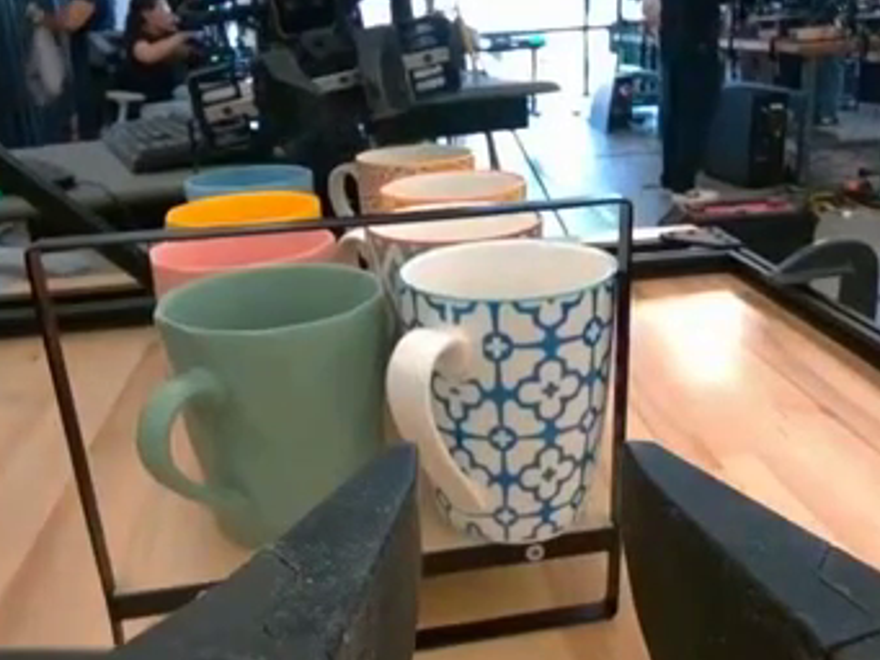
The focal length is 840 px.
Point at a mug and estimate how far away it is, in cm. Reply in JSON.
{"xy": [499, 367], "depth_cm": 30.0}
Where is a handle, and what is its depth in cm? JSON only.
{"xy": [432, 349], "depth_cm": 28.2}
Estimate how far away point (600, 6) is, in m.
4.719
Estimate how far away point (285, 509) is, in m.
0.328
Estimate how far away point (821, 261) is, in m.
0.690
